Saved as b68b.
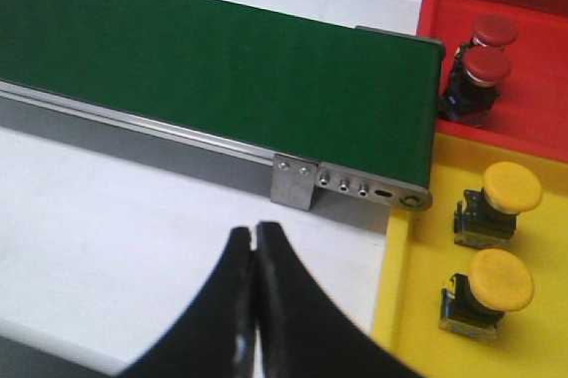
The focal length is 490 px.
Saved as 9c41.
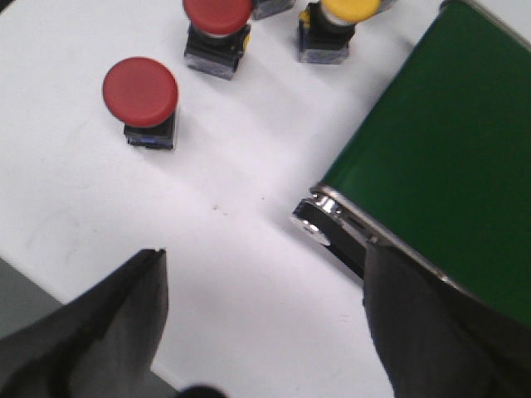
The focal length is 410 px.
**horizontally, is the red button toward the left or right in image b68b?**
right

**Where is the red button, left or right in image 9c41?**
left

